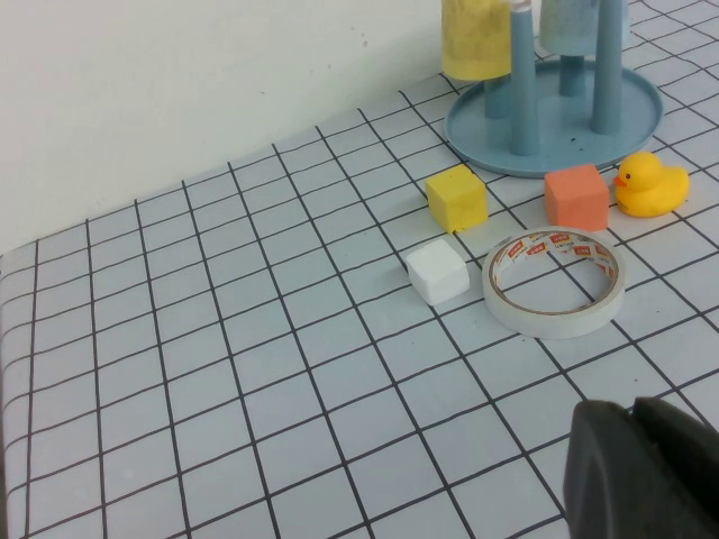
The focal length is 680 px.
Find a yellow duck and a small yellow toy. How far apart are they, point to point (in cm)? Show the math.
Yellow duck: at (653, 190), depth ~ 49.7 cm
Small yellow toy: at (455, 191), depth ~ 52.4 cm
Gap across the image ~ 13.9 cm
Depth gap = 52.4 - 49.7 = 2.7 cm
Total distance = sqrt(gap across the image**2 + depth gap**2) = sqrt(13.9**2 + 2.7**2) = 14.2 cm
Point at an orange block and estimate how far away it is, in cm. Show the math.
Location: (575, 191)
Opposite edges: (545, 197), (609, 197)
Size in the image = 609 - 545 = 64 px
Physical size ~ 4.5 cm
Depth = focal length * physical size / size in the image = 680 * 4.5 / 64 = 47.8 cm
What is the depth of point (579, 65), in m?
0.620
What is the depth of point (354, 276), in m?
0.529
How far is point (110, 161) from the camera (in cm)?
65.0
